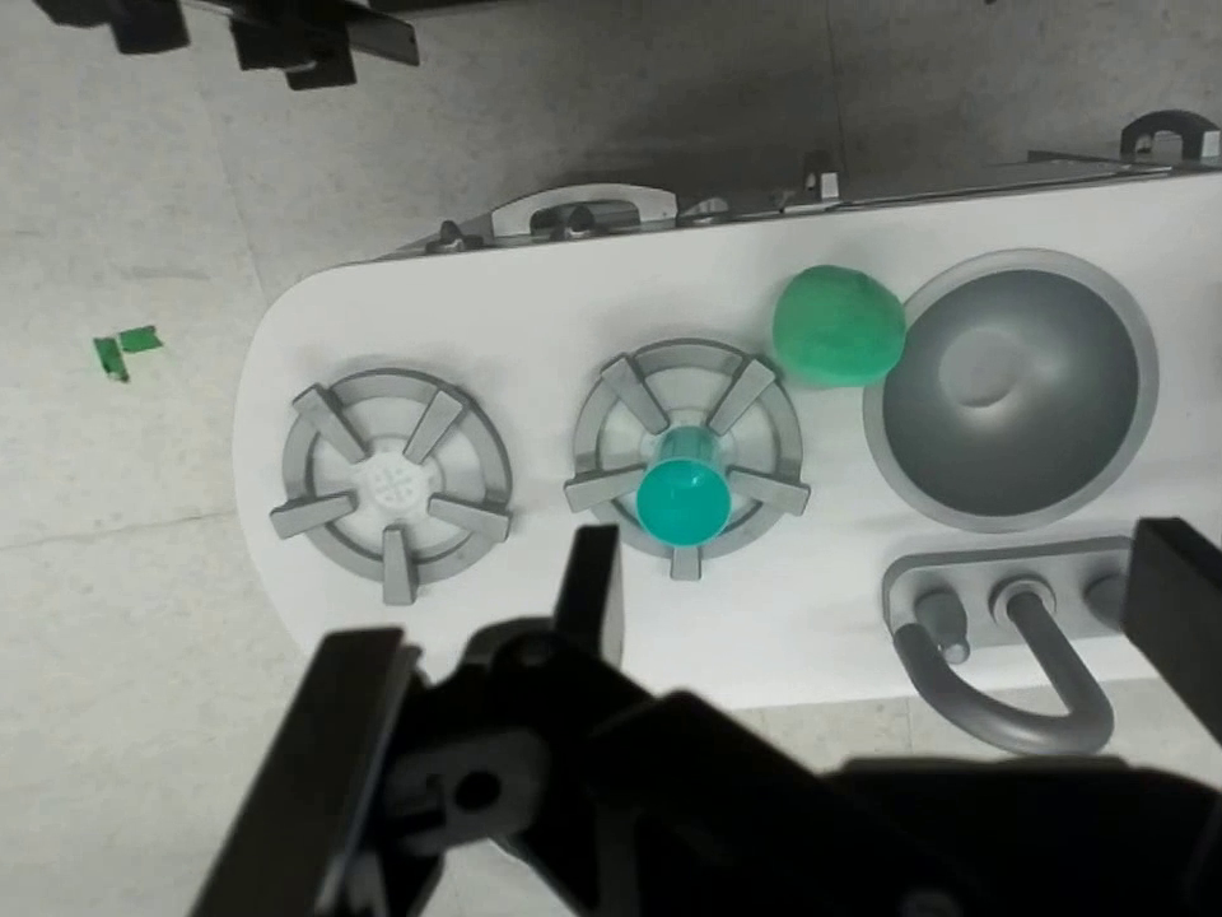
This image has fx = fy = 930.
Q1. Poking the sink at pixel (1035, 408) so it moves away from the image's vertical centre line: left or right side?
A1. left

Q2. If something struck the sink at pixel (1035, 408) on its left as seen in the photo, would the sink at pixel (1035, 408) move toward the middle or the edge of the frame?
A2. the edge

